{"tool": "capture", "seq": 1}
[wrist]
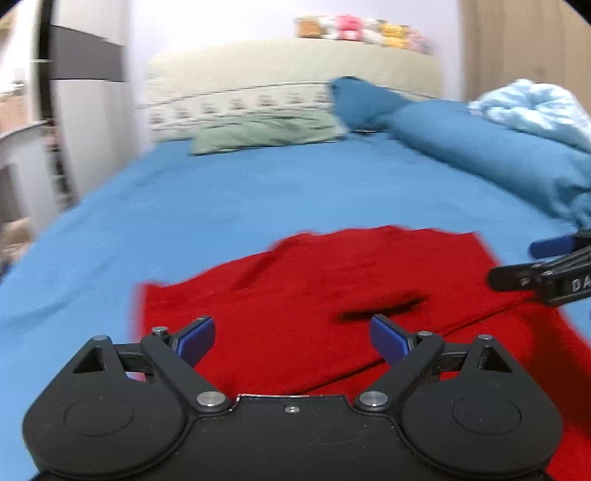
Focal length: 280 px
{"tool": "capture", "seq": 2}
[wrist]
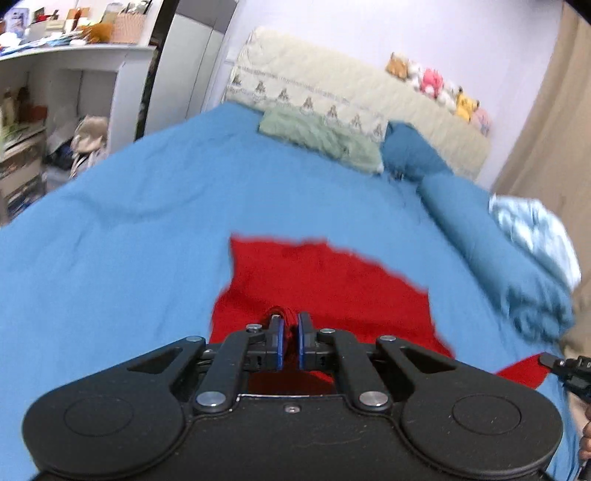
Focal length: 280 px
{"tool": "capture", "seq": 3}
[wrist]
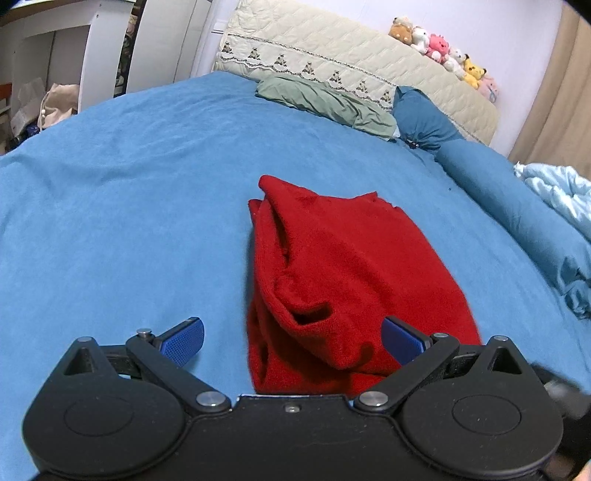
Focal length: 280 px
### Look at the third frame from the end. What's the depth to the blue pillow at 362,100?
Relative to the camera, the blue pillow at 362,100 sits at a depth of 120.2 cm.

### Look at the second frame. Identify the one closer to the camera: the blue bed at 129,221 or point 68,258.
Measured from the camera, the closer of the blue bed at 129,221 and point 68,258 is point 68,258.

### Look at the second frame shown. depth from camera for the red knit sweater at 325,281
From the lens, the red knit sweater at 325,281 is about 51.1 cm away.

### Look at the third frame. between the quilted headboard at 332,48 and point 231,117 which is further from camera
Between point 231,117 and the quilted headboard at 332,48, the one that lies farther from the camera is the quilted headboard at 332,48.

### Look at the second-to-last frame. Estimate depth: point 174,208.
Along the camera's viewing axis, point 174,208 is 51.9 cm out.

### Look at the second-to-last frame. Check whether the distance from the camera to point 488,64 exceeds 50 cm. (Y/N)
Y

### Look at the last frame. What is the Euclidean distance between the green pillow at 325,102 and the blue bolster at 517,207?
The actual distance between the green pillow at 325,102 and the blue bolster at 517,207 is close to 83.1 cm.

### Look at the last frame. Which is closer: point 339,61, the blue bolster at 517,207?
Between point 339,61 and the blue bolster at 517,207, the one closer to the camera is the blue bolster at 517,207.

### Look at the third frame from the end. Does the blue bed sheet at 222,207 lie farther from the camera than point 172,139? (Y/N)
N

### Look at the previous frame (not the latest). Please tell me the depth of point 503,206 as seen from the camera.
The z-distance from the camera to point 503,206 is 85.0 cm.

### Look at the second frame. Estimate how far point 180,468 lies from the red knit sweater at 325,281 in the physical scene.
The actual distance between the red knit sweater at 325,281 and point 180,468 is close to 48.0 cm.

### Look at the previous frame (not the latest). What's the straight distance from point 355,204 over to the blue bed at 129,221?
Point 355,204 and the blue bed at 129,221 are 68.5 cm apart.

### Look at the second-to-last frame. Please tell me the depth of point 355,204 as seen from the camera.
In camera coordinates, point 355,204 has a depth of 88.4 cm.

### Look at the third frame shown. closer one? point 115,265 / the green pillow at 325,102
In the comparison between point 115,265 and the green pillow at 325,102, the closer to the camera is point 115,265.

